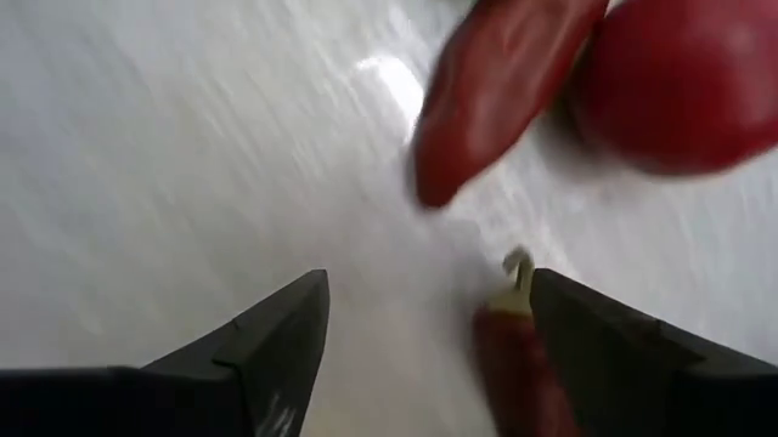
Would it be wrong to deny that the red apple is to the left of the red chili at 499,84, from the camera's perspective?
No.
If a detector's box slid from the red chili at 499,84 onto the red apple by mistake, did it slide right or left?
Right.
